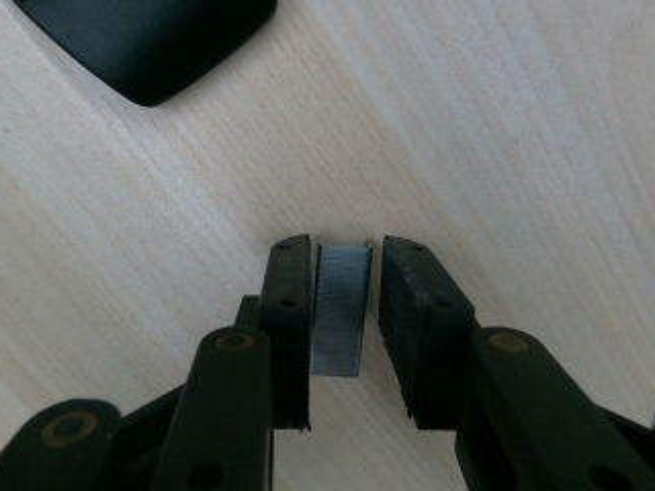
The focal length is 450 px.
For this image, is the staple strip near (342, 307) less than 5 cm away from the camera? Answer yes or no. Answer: No.
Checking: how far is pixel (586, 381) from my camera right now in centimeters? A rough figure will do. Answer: 13
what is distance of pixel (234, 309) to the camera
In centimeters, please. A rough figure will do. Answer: 12
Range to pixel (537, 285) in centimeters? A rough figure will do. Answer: 12
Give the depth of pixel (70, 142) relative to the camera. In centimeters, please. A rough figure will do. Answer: 10
